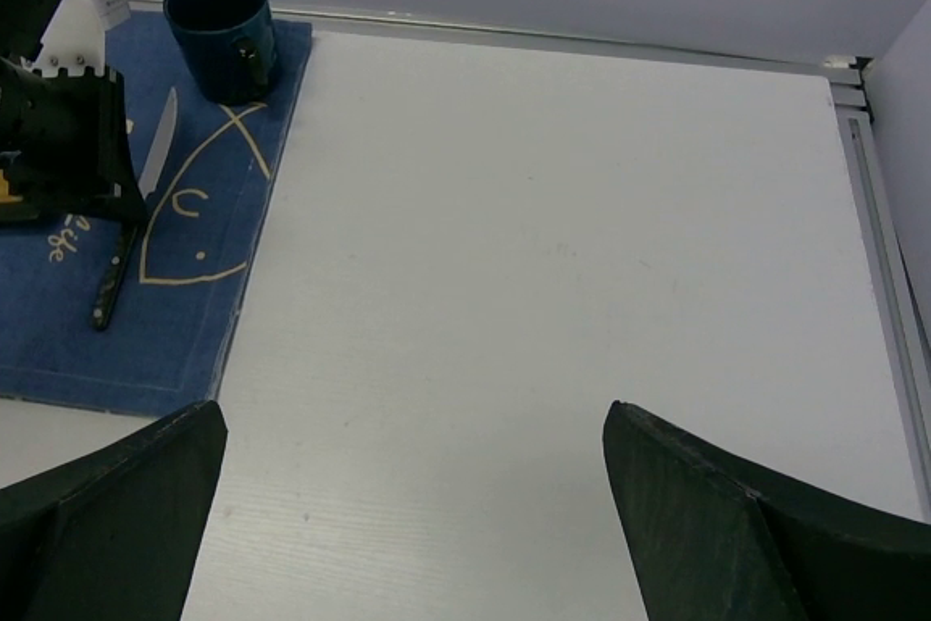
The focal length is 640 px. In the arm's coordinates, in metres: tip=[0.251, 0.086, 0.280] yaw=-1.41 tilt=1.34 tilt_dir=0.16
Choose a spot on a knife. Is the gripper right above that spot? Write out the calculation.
Knife: at (112, 283)
Spot straight below the gripper: (422, 566)
Error right in the picture ≈ -0.237 m
Error up in the picture ≈ 0.204 m
Picture right, in the arm's axes = (cos(yaw), sin(yaw)) = (cos(-1.41), sin(-1.41)) = (0.160, -0.987)
Picture up, in the arm's axes = (-sin(yaw), cos(yaw)) = (0.987, 0.160)
Move = error right × picture right + error up × picture up = -0.237 × (0.160, -0.987) + 0.204 × (0.987, 0.160) = (0.163, 0.267) m
Goal = tip + move = (0.251, 0.086) + (0.163, 0.267) = (0.414, 0.353) m
Distance to move = √(0.163² + 0.267²) = 0.313 m
Lined up (within 0.02 m)? 0.313 ≥ 0.02, so no
